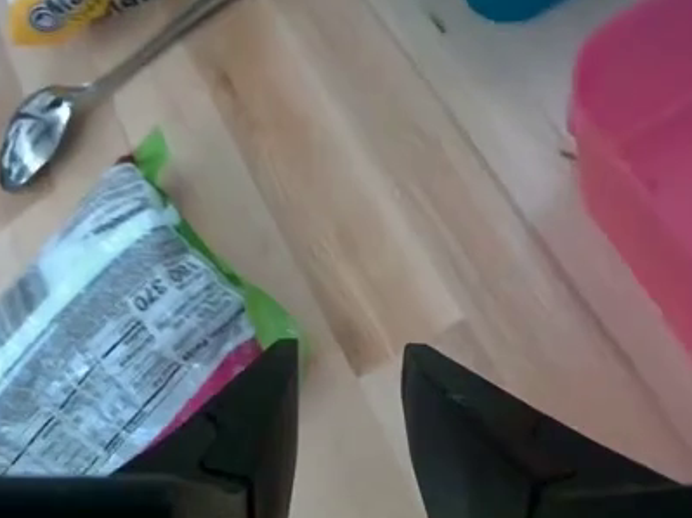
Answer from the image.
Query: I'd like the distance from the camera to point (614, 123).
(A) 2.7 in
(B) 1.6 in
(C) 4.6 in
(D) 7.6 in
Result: D
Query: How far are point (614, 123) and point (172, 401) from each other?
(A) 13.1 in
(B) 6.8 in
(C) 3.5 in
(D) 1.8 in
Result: B
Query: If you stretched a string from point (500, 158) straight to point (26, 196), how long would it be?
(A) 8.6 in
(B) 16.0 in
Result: A
